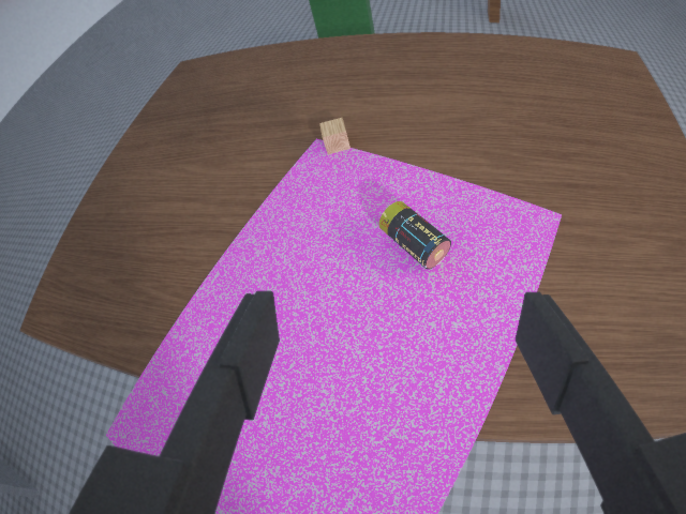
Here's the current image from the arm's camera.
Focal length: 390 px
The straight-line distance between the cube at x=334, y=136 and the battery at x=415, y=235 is 6.7 inches.
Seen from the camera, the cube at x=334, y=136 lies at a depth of 16.9 inches.
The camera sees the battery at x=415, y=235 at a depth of 13.0 inches.
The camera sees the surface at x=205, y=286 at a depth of 15.3 inches.
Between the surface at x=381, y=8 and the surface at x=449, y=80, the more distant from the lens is the surface at x=381, y=8.
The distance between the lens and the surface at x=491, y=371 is 11.3 inches.
